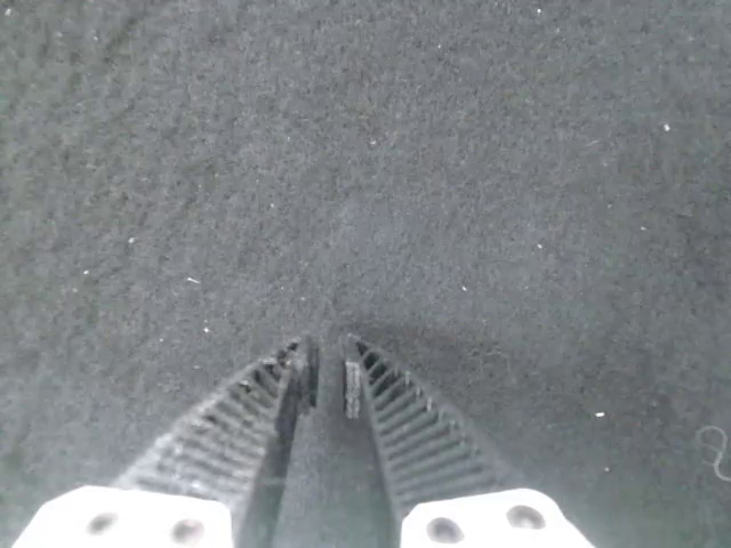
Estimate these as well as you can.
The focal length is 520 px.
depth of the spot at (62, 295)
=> Roughly 14.3 centimetres
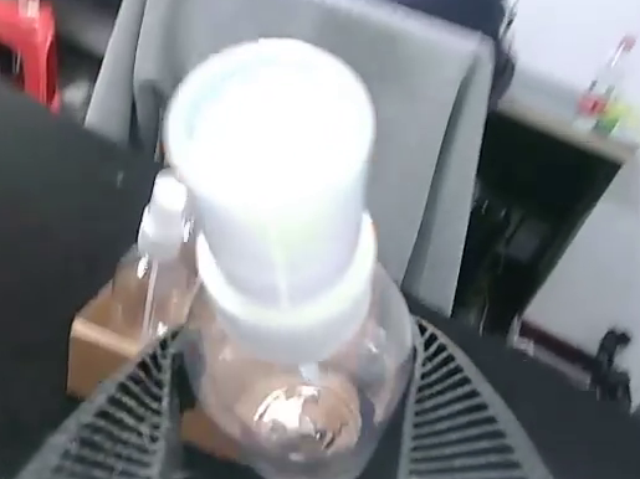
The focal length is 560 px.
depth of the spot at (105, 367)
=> Roughly 30.7 centimetres
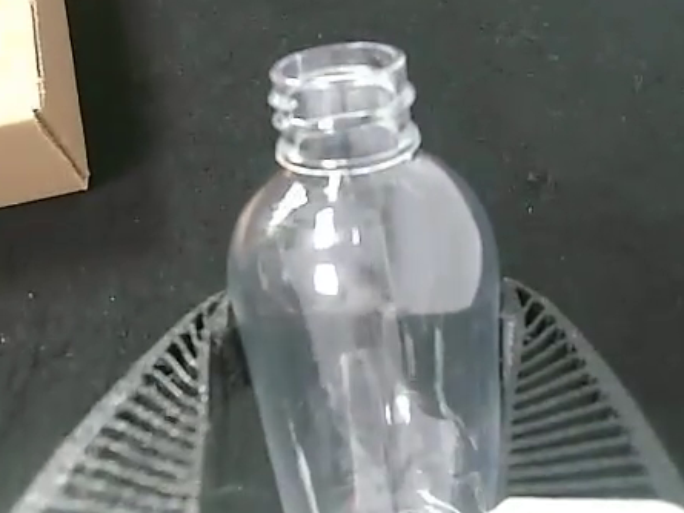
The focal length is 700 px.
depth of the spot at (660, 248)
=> Roughly 24.4 centimetres
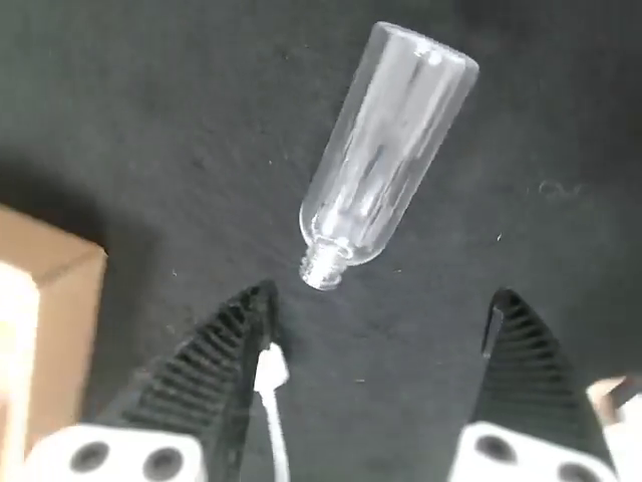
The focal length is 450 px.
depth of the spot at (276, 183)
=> Roughly 22.4 centimetres
